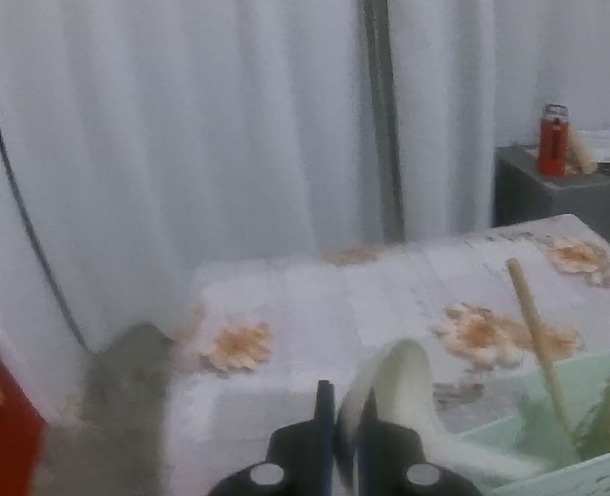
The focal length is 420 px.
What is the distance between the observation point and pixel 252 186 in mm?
1060

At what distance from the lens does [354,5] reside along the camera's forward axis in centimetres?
86.6

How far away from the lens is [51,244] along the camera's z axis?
3.437 feet

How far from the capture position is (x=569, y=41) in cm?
100.1

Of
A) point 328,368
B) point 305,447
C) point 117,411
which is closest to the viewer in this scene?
point 305,447

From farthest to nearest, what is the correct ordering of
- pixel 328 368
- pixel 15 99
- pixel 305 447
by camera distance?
pixel 15 99
pixel 328 368
pixel 305 447

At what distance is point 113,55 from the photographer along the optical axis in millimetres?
868

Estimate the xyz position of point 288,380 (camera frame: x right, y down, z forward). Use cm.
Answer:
(-1.8, 13.0, 40.6)

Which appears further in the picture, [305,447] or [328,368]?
[328,368]

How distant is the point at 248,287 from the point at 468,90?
749 mm

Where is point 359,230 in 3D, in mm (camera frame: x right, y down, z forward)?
(146, -49, 1138)

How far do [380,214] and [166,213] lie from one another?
56.8cm

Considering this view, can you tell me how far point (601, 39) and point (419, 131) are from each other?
0.780 metres

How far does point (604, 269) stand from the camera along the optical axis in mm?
485

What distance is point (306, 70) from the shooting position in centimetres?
92.8

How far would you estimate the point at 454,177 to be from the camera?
1.047 m

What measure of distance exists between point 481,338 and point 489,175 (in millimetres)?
755

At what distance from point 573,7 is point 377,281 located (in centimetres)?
113.8

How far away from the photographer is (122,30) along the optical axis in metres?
0.845

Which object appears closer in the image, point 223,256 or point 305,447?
point 305,447

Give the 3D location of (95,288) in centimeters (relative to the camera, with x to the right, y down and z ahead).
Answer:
(-62.3, 10.6, 114.3)

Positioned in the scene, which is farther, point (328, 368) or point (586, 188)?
point (586, 188)

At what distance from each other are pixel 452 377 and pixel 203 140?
32.62 inches
